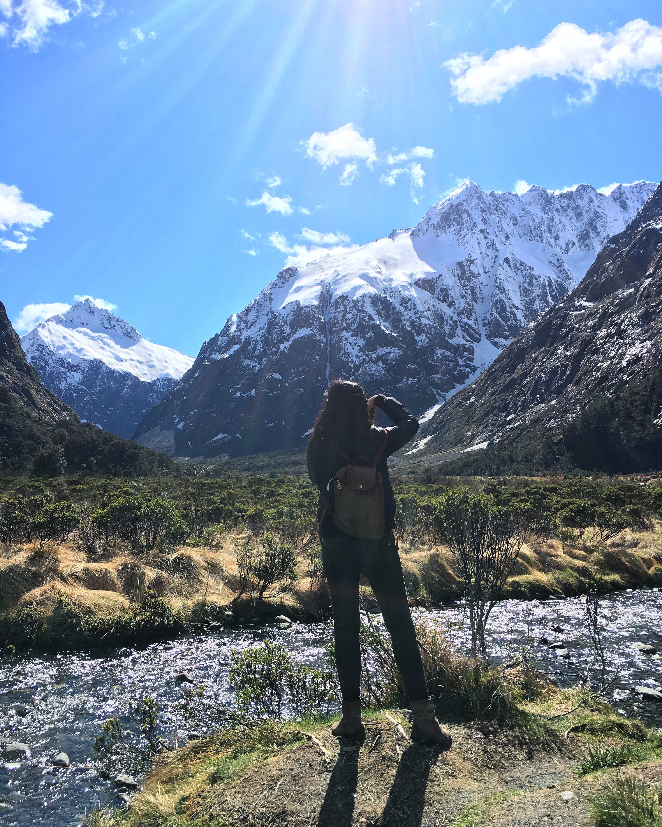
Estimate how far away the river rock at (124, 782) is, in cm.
437.9
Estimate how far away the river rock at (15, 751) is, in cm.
499.6
